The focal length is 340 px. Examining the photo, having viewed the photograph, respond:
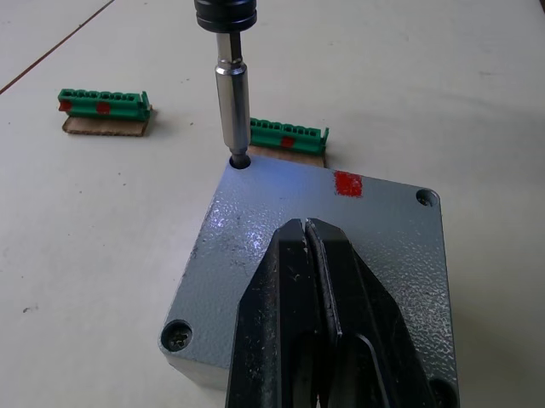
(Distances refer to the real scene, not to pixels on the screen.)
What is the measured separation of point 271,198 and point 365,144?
0.115 metres

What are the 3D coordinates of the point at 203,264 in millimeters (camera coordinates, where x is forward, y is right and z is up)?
(98, -20, -18)

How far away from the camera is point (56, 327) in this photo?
0.133 metres

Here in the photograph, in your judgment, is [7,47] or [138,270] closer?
[138,270]

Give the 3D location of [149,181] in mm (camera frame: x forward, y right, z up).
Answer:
(179, -67, 12)

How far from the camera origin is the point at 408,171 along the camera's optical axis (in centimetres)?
19.7

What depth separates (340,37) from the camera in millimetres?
278

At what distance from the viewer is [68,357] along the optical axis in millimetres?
127

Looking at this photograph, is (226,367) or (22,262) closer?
(226,367)

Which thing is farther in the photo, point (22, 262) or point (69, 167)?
point (69, 167)

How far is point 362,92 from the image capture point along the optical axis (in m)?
0.238

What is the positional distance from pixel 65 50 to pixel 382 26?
25.7 cm

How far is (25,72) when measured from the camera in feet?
0.725

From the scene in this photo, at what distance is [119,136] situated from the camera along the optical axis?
0.643 ft

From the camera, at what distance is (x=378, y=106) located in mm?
230

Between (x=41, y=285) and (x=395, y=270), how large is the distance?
0.471ft

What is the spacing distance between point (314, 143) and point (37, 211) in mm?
146
